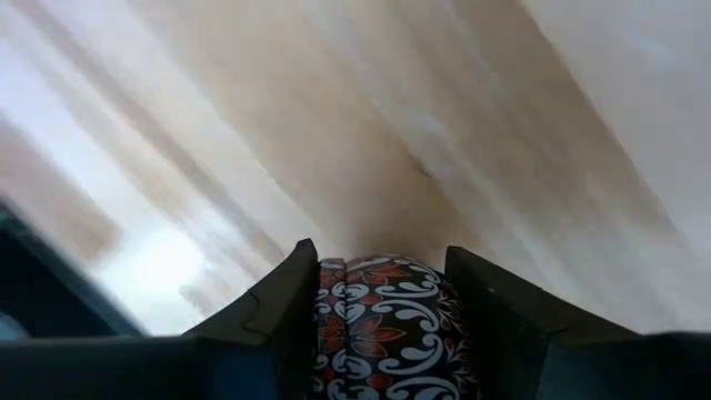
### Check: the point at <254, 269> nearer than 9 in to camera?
Yep.

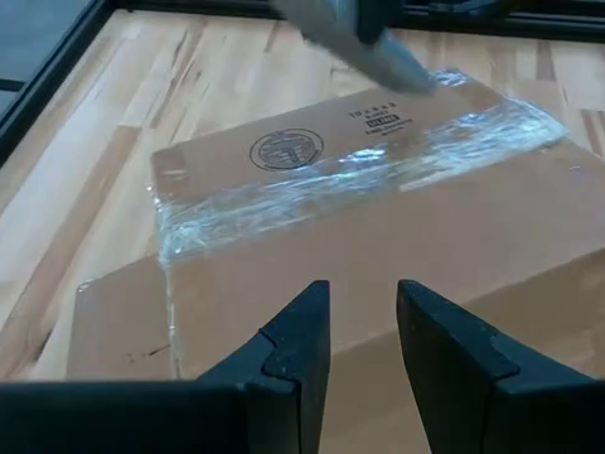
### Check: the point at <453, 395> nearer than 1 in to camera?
Nope.

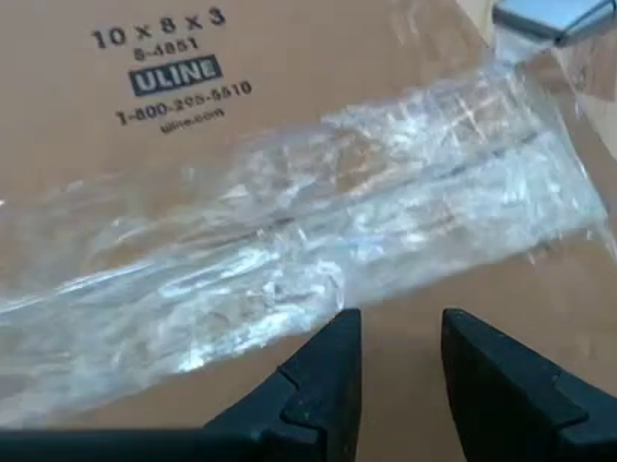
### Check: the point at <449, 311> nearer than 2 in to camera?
Nope.

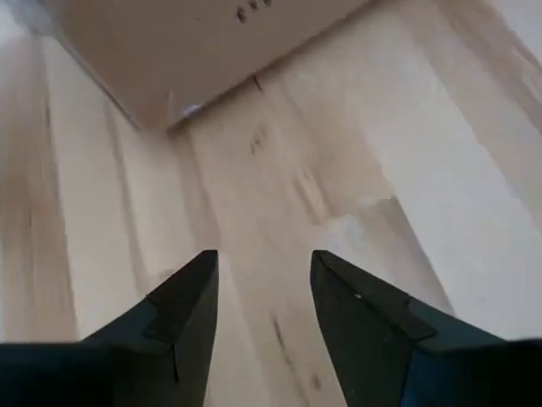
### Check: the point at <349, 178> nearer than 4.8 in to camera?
Nope.

